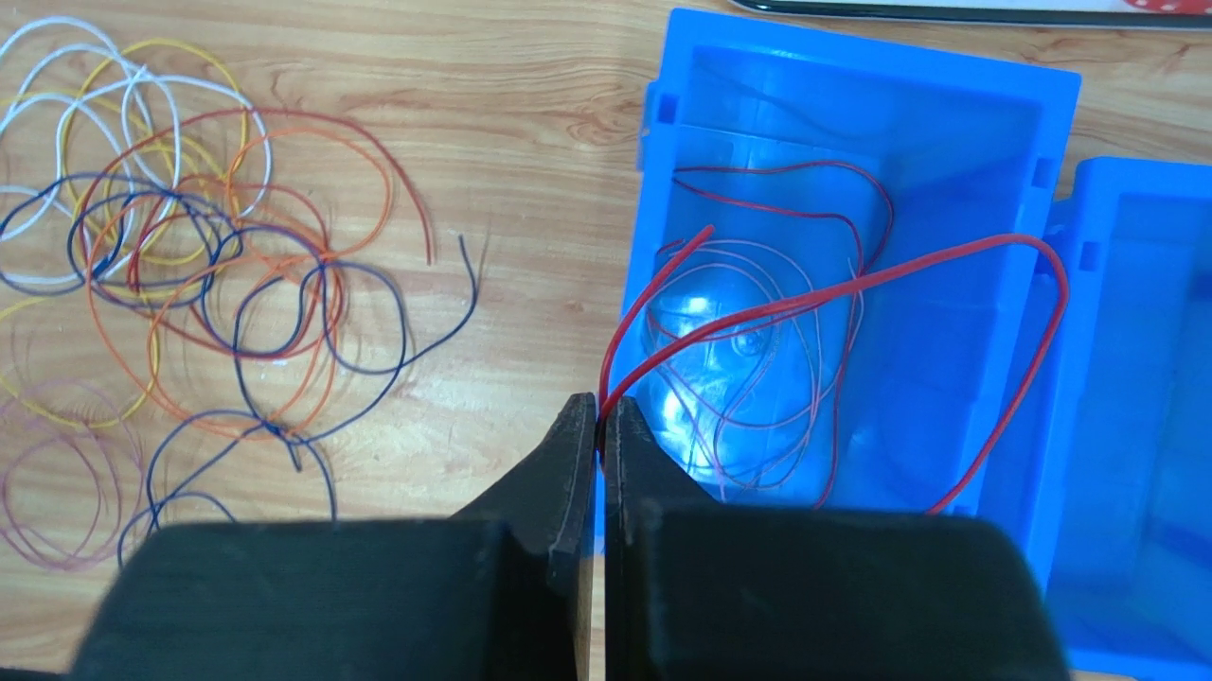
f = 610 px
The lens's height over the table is 0.346 meters.
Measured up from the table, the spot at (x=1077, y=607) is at 0.016 meters.
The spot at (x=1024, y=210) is 0.113 meters above the table.
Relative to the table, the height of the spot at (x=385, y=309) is 0.000 meters.
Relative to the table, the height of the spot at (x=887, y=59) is 0.112 meters.
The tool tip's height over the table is 0.199 meters.
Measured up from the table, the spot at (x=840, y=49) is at 0.112 meters.
